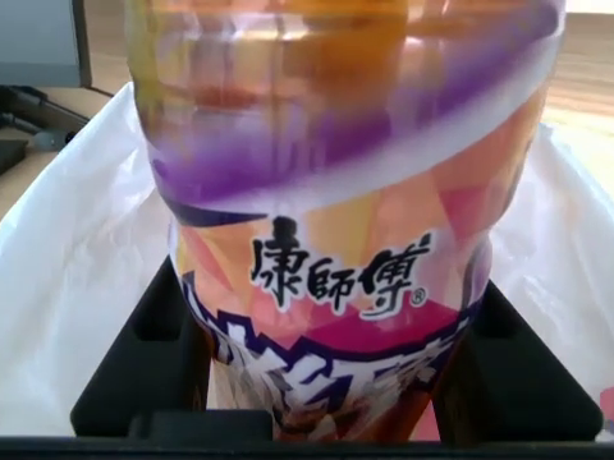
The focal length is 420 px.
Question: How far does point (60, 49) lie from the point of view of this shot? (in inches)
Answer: 11.3 in

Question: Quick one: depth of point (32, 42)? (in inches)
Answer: 11.3 in

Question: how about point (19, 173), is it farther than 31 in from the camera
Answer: no

